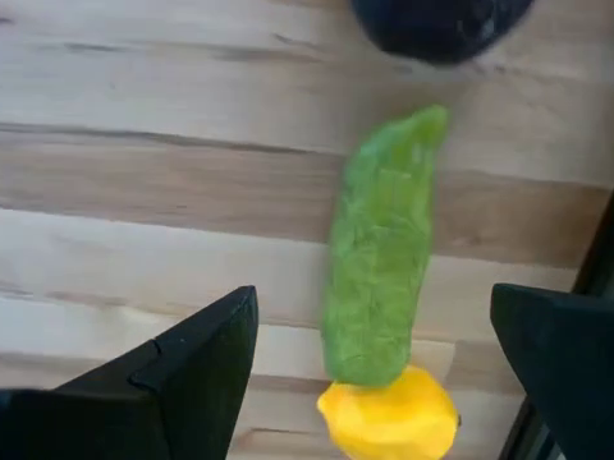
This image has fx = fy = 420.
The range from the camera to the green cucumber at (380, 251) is 15.5 cm.
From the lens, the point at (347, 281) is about 16.2 cm away.
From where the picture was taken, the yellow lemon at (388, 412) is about 19.5 cm away.
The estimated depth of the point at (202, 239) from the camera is 20.1 cm.
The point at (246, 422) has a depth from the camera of 25.3 cm.
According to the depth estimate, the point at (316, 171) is 18.3 cm from the camera.
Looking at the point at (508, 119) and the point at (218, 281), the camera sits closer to the point at (508, 119).
